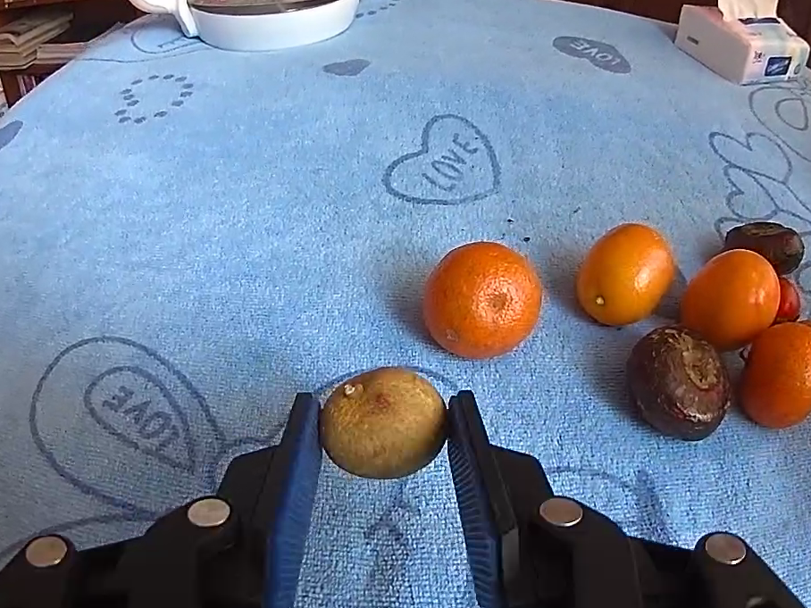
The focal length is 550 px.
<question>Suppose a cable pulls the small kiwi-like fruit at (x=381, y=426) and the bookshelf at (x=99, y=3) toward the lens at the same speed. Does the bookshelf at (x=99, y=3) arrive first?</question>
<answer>no</answer>
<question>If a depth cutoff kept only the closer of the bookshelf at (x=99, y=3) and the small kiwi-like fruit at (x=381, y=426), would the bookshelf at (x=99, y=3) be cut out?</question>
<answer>yes</answer>
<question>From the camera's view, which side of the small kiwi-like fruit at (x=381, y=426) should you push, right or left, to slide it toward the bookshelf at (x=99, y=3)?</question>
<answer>right</answer>
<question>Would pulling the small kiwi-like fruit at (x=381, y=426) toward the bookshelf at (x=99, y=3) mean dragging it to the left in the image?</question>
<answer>yes</answer>
